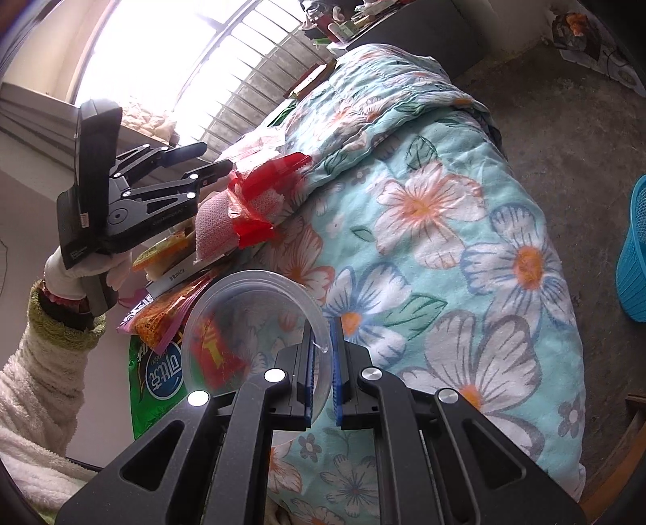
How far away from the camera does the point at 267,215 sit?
0.629 ft

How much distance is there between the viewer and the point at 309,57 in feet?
5.143

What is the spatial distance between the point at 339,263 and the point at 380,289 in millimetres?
40

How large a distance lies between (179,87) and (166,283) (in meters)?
2.306

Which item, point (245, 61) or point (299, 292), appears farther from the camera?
point (245, 61)

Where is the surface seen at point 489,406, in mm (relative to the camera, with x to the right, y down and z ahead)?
(64, 53, 66)

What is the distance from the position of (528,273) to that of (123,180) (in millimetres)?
276

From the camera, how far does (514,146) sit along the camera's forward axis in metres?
0.505

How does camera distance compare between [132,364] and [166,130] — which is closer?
[132,364]

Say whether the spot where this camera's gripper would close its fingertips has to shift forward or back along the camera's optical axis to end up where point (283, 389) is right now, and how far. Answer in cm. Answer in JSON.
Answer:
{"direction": "back", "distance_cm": 5.6}

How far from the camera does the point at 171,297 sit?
233 millimetres

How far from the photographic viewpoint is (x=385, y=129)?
0.515 ft

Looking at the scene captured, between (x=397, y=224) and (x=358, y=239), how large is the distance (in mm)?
29

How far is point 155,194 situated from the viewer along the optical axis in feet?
0.521

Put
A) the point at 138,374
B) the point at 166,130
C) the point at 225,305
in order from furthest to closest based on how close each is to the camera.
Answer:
the point at 166,130 → the point at 138,374 → the point at 225,305

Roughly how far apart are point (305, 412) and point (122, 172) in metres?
0.244

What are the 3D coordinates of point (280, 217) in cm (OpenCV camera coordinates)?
(-3.4, -4.2, 20.9)

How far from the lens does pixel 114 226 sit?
0.127 m

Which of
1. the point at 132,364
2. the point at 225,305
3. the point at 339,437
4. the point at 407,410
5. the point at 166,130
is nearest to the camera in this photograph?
the point at 407,410

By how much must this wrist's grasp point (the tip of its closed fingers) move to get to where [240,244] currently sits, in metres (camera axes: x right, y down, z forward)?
(-0.057, -0.052, 0.037)

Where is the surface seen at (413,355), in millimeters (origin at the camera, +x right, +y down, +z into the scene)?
(41, 39, 98)

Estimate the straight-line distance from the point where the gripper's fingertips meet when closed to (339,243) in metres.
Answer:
0.065

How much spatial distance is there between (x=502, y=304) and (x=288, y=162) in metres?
0.186

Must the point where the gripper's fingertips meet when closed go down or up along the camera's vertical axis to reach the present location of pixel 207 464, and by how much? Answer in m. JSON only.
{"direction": "down", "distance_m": 0.017}

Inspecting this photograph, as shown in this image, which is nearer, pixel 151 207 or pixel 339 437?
pixel 339 437

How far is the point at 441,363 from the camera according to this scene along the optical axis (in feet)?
0.289

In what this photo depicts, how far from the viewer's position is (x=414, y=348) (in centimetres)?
9.9
